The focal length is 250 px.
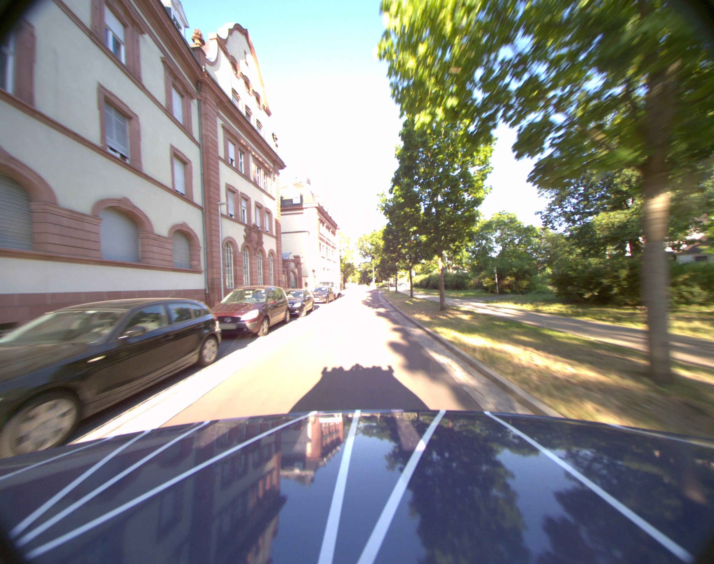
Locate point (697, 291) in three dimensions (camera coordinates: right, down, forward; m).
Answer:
(9.71, 0.20, 7.19)

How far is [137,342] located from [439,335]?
6833mm

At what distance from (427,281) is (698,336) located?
112 ft

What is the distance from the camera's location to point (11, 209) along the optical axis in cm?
696

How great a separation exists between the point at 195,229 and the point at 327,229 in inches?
1431

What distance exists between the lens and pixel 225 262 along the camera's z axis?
1836cm

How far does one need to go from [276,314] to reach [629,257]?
161ft

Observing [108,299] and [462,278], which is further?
[462,278]

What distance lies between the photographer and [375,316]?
41.9 feet

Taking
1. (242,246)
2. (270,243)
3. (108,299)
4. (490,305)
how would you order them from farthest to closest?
(270,243), (242,246), (490,305), (108,299)

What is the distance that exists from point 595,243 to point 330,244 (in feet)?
141

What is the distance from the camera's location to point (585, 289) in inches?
368

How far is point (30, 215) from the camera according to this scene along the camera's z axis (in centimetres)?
731

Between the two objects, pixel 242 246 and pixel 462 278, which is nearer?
pixel 242 246

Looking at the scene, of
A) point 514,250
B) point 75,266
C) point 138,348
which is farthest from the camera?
point 514,250

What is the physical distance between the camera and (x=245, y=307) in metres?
8.03

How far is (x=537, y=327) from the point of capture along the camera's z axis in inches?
296

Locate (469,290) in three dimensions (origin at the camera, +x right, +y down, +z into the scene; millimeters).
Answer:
(11418, 586, 25709)

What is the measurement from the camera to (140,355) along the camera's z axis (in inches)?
138

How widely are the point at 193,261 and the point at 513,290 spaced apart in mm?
20817

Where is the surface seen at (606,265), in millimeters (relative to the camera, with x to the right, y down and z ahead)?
(8605, -683, 8697)

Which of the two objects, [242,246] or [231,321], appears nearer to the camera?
[231,321]

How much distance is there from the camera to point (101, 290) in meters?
9.12
